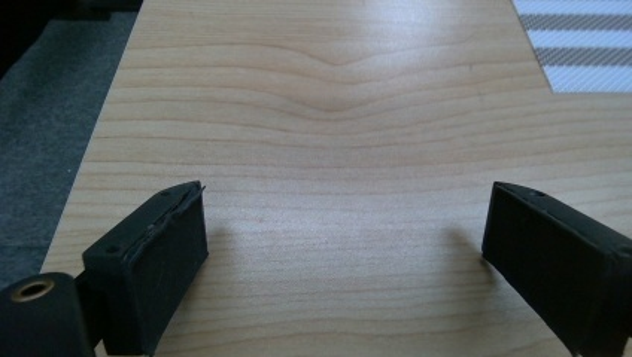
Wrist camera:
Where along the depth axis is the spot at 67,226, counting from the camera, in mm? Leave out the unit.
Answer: 103
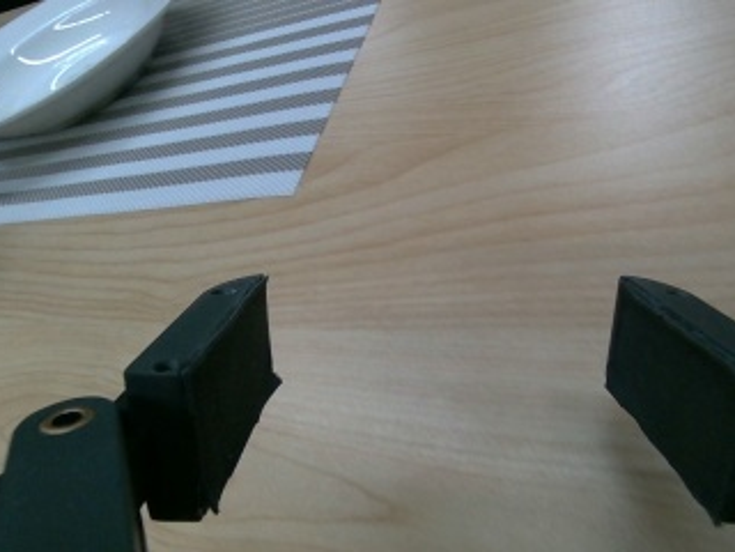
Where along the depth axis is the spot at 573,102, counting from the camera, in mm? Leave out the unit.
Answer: 179
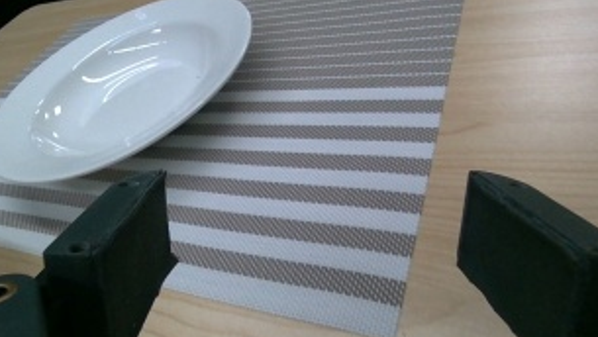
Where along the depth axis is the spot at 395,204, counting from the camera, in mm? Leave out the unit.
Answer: 205
